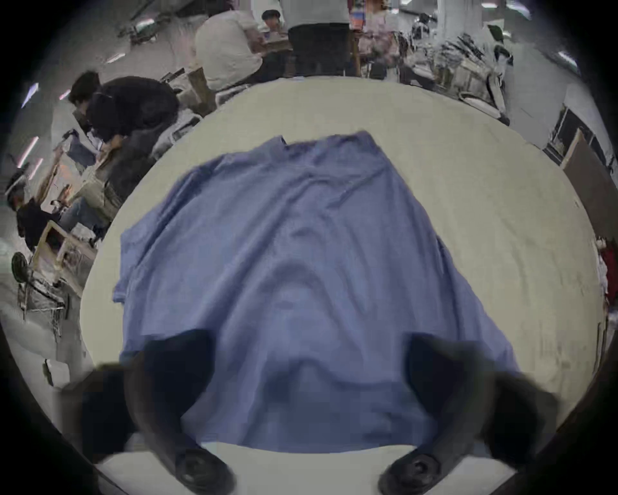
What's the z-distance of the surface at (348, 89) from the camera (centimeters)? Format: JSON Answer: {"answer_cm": 46.3}
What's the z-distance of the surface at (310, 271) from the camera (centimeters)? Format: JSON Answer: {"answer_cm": 17.4}
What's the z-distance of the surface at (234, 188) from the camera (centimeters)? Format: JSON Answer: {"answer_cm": 23.5}
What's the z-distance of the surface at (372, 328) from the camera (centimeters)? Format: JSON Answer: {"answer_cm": 12.4}
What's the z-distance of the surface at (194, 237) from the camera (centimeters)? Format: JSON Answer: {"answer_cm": 20.4}
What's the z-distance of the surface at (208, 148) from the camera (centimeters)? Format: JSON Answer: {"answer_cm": 34.7}
